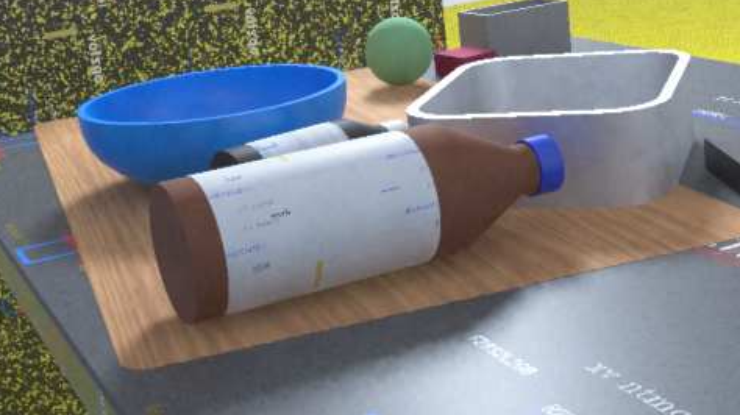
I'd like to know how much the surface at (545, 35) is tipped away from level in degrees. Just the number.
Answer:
90
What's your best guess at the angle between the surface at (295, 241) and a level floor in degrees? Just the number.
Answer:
85
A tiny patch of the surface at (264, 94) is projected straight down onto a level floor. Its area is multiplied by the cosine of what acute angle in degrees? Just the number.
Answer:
71
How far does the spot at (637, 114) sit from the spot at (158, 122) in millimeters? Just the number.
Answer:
280
